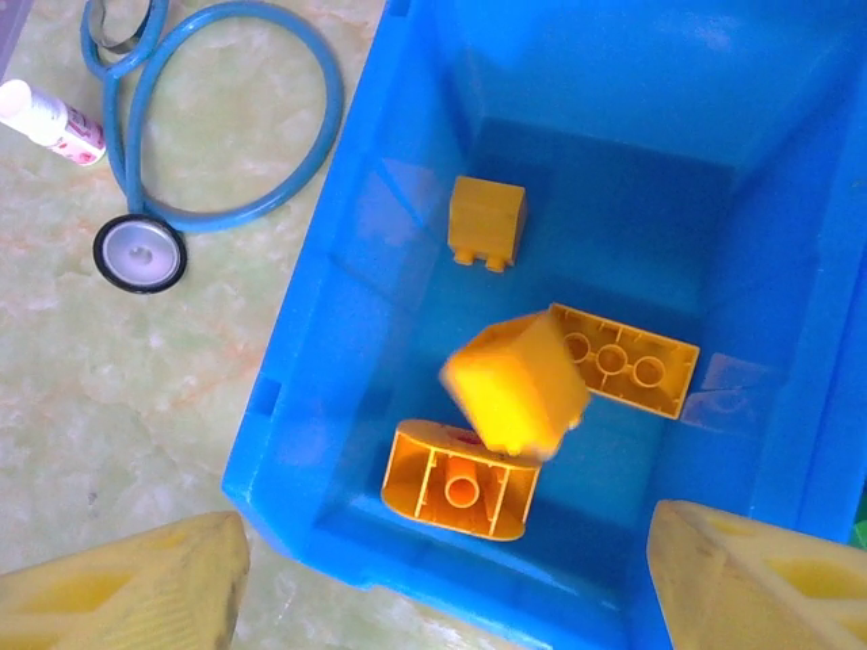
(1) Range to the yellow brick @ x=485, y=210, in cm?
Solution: Its depth is about 24.1 centimetres.
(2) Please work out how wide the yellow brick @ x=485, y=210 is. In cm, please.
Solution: About 3.3 centimetres across.
